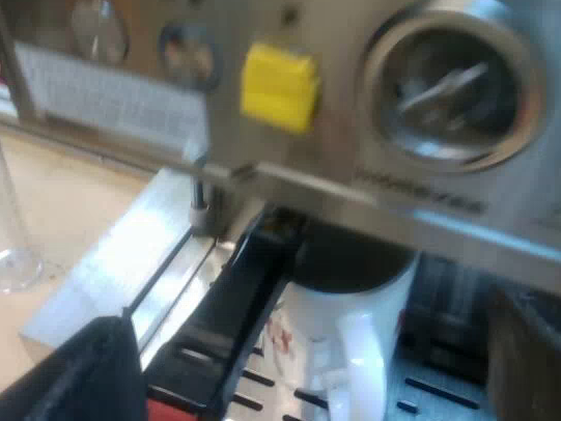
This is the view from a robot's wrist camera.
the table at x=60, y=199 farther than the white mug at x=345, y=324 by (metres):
0.250
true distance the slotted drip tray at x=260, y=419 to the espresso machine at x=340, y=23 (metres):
0.245
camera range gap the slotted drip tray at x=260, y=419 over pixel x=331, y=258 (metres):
0.055
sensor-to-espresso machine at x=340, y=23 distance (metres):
0.151
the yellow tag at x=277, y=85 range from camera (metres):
0.166
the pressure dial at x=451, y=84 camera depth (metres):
0.150
